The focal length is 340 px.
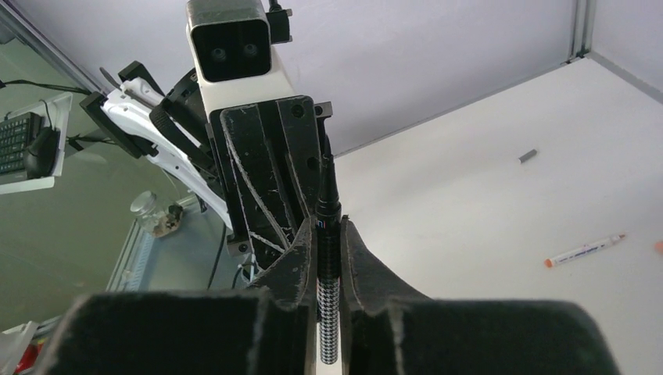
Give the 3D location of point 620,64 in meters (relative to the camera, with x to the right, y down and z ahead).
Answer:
(0.582, -0.251, 0.678)

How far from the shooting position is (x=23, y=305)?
1605 millimetres

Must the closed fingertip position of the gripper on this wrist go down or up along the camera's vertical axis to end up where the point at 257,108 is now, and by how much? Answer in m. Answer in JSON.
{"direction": "up", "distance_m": 0.062}

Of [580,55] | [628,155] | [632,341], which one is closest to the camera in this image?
[632,341]

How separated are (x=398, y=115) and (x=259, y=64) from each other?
2.326 feet

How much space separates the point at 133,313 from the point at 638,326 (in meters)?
0.568

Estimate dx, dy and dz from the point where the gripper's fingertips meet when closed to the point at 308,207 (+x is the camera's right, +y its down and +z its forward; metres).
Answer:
(-0.012, -0.006, 0.030)

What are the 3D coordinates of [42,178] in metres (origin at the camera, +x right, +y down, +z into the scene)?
(-0.572, -0.018, 0.653)

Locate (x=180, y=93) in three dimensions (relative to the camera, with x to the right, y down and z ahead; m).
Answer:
(-0.115, -0.071, 0.252)

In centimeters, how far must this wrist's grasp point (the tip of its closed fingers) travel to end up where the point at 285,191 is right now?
4.7

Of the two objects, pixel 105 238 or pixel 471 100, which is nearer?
pixel 471 100

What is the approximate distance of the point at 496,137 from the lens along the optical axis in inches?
27.12

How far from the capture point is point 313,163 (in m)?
0.193

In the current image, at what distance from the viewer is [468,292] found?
503 mm

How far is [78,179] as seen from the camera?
1374 mm

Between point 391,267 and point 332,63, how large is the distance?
45.9cm

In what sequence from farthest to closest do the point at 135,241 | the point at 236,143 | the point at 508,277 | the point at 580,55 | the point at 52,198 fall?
the point at 52,198 > the point at 135,241 > the point at 580,55 > the point at 508,277 > the point at 236,143

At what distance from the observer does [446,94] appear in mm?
839

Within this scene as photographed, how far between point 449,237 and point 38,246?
1.757 m

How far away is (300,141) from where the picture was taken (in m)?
0.192

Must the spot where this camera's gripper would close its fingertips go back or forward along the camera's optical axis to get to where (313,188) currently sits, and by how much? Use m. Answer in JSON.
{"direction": "forward", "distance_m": 0.037}

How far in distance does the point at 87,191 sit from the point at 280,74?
4.983 feet

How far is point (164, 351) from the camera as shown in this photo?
31 mm

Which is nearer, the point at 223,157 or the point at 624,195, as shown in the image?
the point at 223,157

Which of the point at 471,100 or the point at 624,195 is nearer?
the point at 624,195

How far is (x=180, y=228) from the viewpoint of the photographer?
0.928 m

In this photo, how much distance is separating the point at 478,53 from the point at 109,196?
143.4 centimetres
